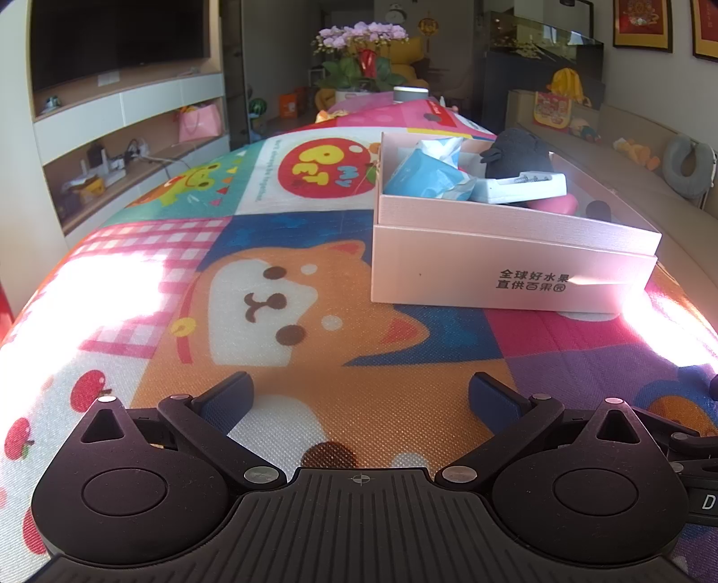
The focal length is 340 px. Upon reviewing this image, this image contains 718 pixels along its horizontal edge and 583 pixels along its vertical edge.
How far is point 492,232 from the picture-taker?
167 millimetres

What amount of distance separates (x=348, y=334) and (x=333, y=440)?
0.065m

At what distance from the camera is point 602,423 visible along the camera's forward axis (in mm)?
69

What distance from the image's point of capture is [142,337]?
0.177 metres

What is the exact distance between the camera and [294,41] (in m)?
3.600

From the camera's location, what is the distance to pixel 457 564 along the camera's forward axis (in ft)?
0.121

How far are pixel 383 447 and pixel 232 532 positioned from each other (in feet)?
0.320

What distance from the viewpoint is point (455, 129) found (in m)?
0.440

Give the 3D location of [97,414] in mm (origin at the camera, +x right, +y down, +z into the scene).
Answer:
(-72, 33, 67)

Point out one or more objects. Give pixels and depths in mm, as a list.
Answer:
- cartoon-print table cover [269, 305]: 205 mm
- white flat case [521, 186]: 212 mm
- pink cardboard box [512, 265]: 177 mm
- blue packet [426, 175]: 218 mm
- TV shelf wall [126, 112]: 1237 mm

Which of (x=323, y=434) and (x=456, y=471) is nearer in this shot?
(x=456, y=471)

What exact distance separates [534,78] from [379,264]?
2452mm

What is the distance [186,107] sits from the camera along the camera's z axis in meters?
1.871

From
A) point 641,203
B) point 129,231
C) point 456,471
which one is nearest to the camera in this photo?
point 456,471

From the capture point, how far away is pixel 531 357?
0.550 ft

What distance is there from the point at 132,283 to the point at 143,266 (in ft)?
0.078

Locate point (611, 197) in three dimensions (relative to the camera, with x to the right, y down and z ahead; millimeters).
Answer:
(207, -81, 209)

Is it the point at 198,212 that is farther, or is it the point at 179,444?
the point at 198,212
